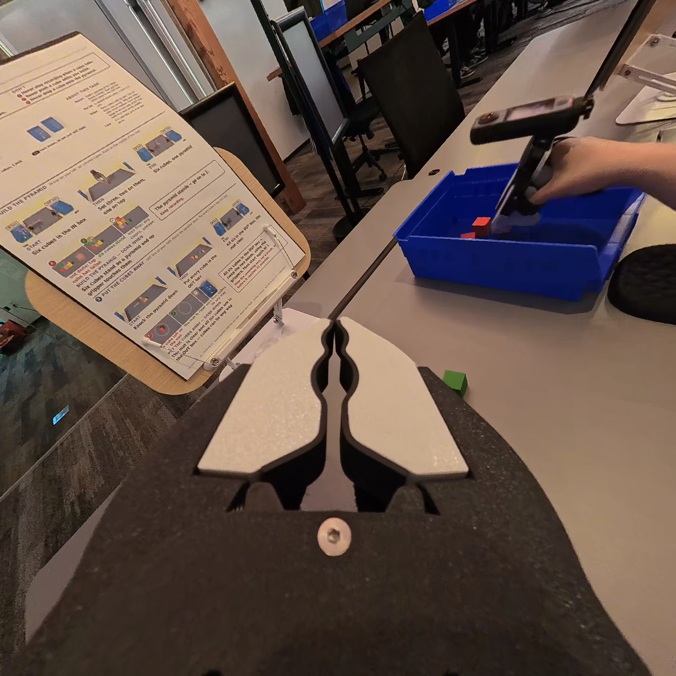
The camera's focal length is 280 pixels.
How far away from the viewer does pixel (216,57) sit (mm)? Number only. 2266
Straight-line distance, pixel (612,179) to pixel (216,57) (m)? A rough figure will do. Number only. 3.11
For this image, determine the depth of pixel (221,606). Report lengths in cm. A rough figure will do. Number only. 4
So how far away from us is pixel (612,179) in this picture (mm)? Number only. 331
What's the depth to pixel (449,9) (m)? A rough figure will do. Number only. 2.87
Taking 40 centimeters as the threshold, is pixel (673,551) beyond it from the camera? no
